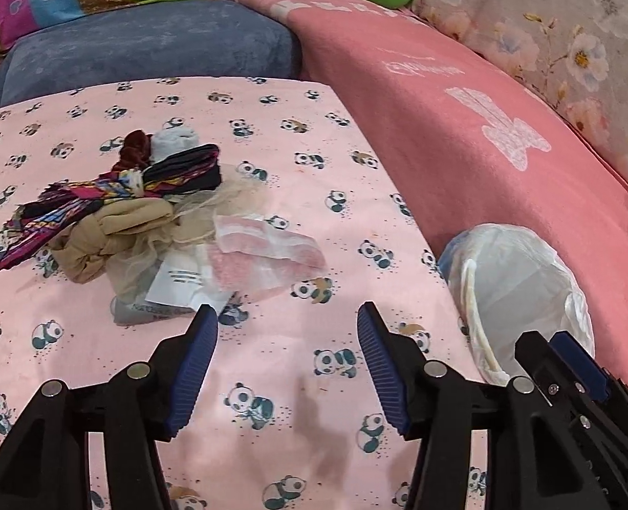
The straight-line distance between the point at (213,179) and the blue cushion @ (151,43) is 51 centimeters.
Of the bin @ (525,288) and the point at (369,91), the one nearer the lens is the bin @ (525,288).
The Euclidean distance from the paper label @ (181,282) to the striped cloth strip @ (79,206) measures 10 centimeters.
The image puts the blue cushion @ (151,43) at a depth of 49 centimeters.
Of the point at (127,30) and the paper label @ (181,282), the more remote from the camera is the point at (127,30).
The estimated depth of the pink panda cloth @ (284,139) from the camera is 37 centimeters.
